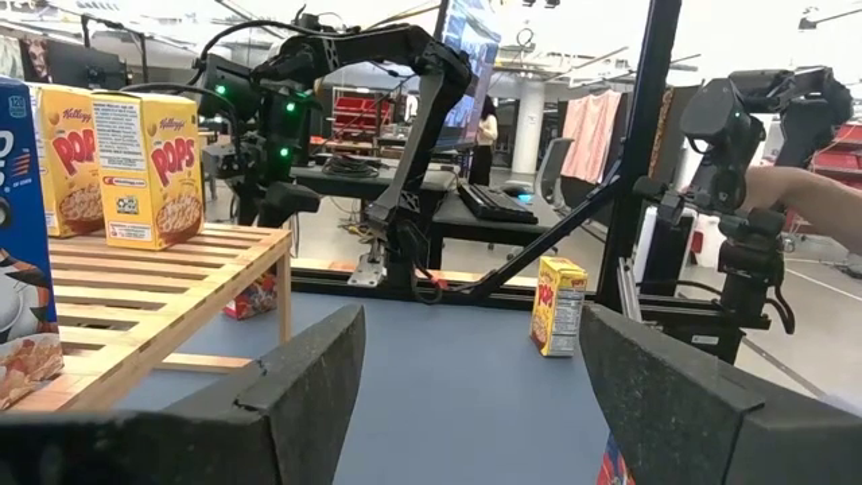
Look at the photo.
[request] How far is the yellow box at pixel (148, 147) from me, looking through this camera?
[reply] The camera is 334 millimeters from the yellow box at pixel (148, 147).
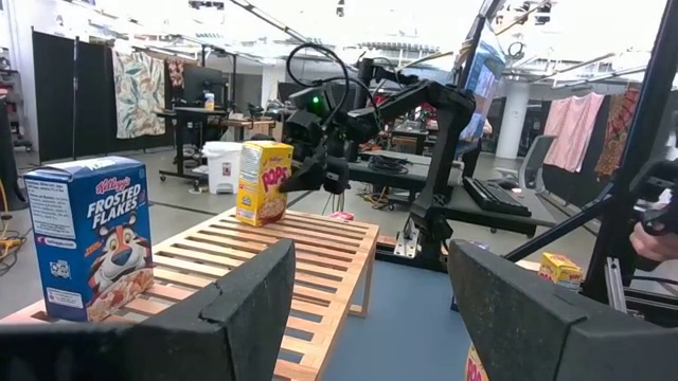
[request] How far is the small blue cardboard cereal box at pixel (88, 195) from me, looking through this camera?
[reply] The camera is 253 millimeters from the small blue cardboard cereal box at pixel (88, 195).
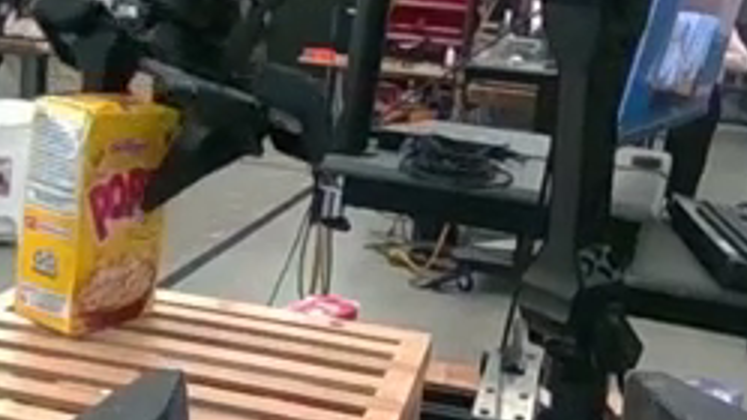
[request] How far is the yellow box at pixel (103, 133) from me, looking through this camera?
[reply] The camera is 504 millimeters from the yellow box at pixel (103, 133).
